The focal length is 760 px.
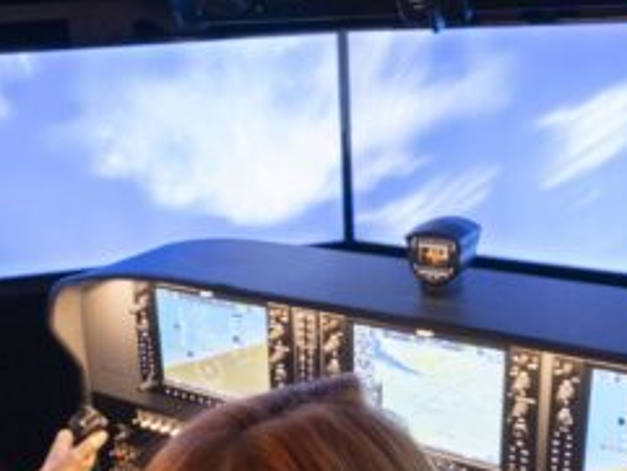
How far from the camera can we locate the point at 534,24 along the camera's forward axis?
7.75 feet

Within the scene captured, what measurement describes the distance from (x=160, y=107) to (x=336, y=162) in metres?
0.67

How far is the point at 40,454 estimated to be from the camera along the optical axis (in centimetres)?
275

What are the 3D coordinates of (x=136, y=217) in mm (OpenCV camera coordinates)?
(-659, -62, 2821)

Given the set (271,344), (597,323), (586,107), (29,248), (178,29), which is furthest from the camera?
(178,29)

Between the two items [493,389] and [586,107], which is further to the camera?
[586,107]

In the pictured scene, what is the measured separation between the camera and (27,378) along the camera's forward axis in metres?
2.91

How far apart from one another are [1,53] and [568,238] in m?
1.96

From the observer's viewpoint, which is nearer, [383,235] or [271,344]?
[271,344]

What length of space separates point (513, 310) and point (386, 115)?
1.38 metres

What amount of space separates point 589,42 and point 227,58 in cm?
121

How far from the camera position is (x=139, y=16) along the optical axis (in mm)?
3692

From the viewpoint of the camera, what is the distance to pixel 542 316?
4.63ft

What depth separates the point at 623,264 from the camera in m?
2.34

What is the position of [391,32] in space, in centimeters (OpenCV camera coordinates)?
(26, -68, 263)

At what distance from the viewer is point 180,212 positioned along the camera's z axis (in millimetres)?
2856

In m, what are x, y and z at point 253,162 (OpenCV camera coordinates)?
(-0.22, -0.26, 2.83)

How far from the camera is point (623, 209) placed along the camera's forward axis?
90.6 inches

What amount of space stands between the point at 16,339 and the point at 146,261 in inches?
50.7

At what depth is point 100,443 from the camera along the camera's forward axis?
68.8 inches

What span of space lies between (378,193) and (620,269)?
34.4 inches

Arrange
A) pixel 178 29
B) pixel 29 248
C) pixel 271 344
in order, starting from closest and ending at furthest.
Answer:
1. pixel 271 344
2. pixel 29 248
3. pixel 178 29

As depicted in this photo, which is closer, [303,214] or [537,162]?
[537,162]
